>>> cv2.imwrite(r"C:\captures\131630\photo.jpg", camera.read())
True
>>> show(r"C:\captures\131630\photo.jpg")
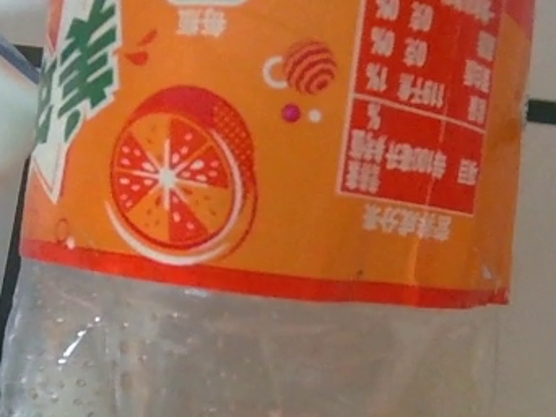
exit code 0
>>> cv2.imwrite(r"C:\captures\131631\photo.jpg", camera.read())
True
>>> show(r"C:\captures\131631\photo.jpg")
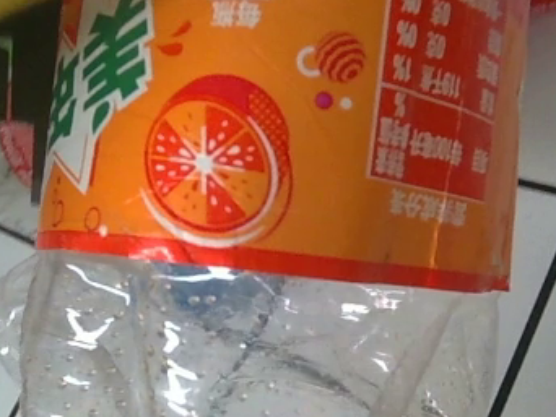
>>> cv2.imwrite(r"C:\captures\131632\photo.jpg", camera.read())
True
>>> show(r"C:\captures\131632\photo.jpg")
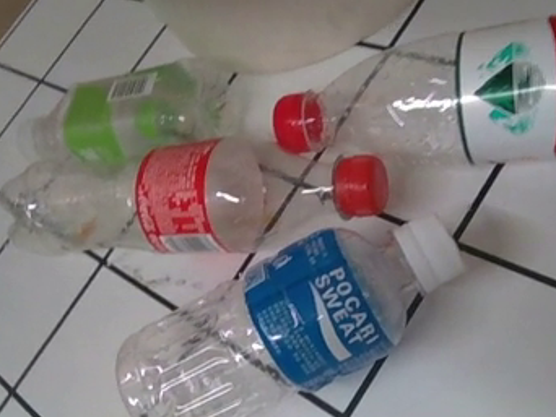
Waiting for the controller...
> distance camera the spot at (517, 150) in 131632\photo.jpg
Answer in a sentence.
The range from the camera to the spot at (517, 150) in 131632\photo.jpg is 29.0 cm.
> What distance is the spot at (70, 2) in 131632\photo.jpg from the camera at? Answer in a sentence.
Looking through the camera, the spot at (70, 2) in 131632\photo.jpg is about 60.3 cm away.
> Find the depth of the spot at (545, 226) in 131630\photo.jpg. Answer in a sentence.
The range from the camera to the spot at (545, 226) in 131630\photo.jpg is 10.3 cm.
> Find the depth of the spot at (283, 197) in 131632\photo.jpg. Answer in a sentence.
The spot at (283, 197) in 131632\photo.jpg is at a depth of 37.2 cm.
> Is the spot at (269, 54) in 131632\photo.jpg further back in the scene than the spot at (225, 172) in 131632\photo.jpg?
Yes.
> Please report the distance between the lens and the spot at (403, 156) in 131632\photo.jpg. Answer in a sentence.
The depth at the spot at (403, 156) in 131632\photo.jpg is 31.6 cm.
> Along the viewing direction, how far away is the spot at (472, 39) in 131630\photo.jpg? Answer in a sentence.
Measured from the camera, the spot at (472, 39) in 131630\photo.jpg is 6.6 cm away.
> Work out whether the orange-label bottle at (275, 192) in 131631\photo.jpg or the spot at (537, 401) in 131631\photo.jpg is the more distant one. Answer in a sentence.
Comparing the spot at (537, 401) in 131631\photo.jpg and the orange-label bottle at (275, 192) in 131631\photo.jpg, the more distant object is the spot at (537, 401) in 131631\photo.jpg.
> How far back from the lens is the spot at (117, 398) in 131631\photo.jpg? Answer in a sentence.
The range from the camera to the spot at (117, 398) in 131631\photo.jpg is 6.8 cm.
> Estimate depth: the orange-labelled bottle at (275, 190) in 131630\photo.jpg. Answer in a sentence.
Along the camera's viewing axis, the orange-labelled bottle at (275, 190) in 131630\photo.jpg is 5.9 cm out.
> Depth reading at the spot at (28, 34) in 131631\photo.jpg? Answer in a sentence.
From the look of it, the spot at (28, 34) in 131631\photo.jpg is 15.5 cm from the camera.
